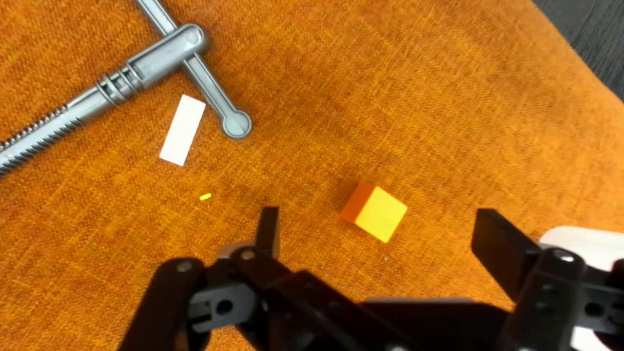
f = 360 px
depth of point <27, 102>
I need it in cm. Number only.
18
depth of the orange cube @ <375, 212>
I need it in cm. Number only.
20
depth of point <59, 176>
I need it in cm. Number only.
19
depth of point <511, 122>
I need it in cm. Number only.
26
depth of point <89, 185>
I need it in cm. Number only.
19
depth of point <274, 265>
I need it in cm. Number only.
11
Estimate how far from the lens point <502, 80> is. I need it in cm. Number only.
25
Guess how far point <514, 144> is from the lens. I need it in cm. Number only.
26
